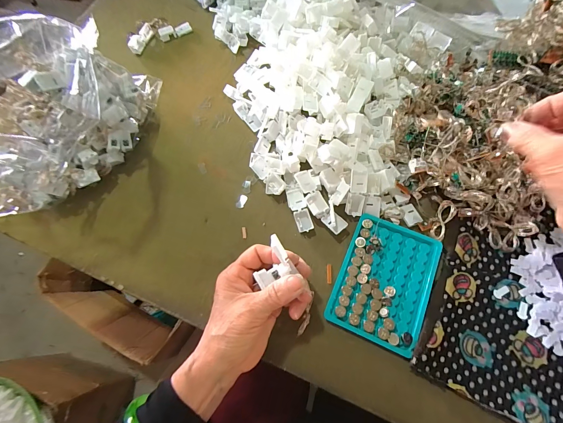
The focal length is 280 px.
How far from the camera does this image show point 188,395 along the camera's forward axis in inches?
10.00

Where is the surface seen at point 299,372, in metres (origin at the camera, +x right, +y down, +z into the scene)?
(0.018, 0.164, 0.289)

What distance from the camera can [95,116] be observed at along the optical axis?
0.969 feet

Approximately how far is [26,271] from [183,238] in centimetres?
126.7

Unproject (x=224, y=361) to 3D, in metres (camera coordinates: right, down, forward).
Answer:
(-0.050, 0.131, 0.246)

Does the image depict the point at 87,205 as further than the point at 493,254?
Yes

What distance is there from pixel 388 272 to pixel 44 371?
1072 millimetres

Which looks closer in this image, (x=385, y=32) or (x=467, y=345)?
(x=467, y=345)

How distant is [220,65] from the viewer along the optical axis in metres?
0.46

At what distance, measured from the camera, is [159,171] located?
38.8 centimetres

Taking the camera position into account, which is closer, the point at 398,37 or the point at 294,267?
the point at 294,267

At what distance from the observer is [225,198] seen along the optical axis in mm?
367

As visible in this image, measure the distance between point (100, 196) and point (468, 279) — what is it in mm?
460

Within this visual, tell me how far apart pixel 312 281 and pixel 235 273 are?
0.10 m

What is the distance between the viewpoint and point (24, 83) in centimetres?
33.4

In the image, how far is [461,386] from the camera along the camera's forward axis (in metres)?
0.27

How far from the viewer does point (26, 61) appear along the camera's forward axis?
342mm

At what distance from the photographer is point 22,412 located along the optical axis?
2.067ft

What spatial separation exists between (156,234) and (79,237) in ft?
0.32

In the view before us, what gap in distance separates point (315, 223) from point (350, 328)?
0.401ft

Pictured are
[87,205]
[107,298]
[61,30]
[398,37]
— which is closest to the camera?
[61,30]

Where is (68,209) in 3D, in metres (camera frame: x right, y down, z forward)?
(-0.276, -0.002, 0.367)

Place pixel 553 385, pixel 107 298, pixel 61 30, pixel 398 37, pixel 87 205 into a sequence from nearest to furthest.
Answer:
pixel 553 385
pixel 61 30
pixel 87 205
pixel 398 37
pixel 107 298
